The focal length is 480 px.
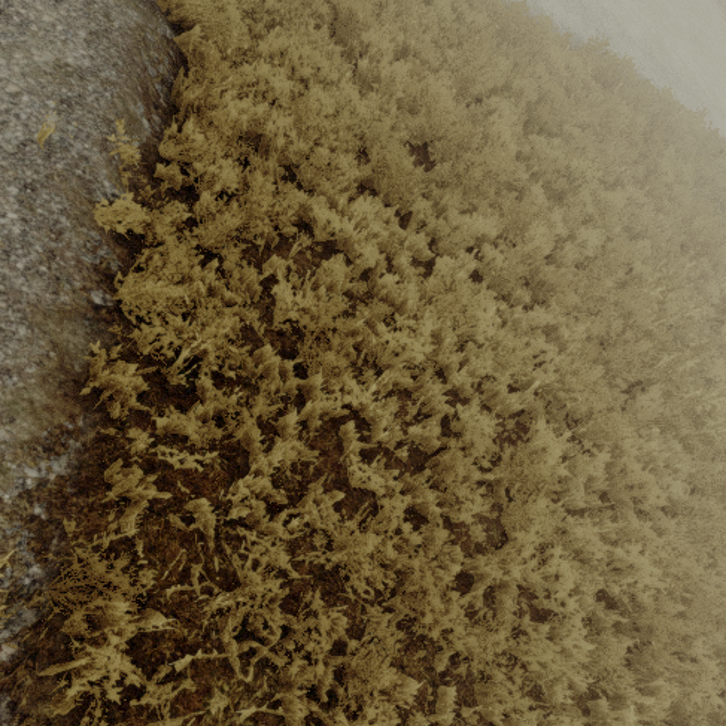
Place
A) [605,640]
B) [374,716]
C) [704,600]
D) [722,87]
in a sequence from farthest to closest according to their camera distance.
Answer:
1. [722,87]
2. [704,600]
3. [605,640]
4. [374,716]

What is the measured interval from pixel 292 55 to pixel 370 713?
668 centimetres

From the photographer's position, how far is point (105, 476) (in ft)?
11.0

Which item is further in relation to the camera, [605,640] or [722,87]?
[722,87]

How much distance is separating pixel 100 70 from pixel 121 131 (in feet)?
2.24

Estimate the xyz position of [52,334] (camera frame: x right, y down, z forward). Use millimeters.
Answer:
(-2171, -187, 3309)

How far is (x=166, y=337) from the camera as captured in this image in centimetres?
377

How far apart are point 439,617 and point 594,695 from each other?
2349 mm

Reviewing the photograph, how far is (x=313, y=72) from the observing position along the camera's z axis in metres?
6.02

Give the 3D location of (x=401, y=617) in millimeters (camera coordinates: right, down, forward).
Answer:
(318, 2123, 3822)

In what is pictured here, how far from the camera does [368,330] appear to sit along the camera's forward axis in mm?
4900

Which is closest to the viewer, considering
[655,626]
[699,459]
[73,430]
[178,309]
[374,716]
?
[374,716]

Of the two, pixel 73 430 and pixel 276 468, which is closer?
pixel 73 430

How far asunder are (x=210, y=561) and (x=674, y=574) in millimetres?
5127

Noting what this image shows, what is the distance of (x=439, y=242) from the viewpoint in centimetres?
648

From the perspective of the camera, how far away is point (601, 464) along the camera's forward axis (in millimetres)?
5627

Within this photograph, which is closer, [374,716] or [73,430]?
[374,716]

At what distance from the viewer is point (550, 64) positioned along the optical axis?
10444 millimetres

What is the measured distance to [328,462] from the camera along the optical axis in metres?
4.37

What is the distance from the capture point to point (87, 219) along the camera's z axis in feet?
12.5

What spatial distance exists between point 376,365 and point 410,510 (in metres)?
1.56

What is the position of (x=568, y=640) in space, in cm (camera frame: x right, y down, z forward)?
(192, 261, 434)

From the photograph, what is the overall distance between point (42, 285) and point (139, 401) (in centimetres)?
105
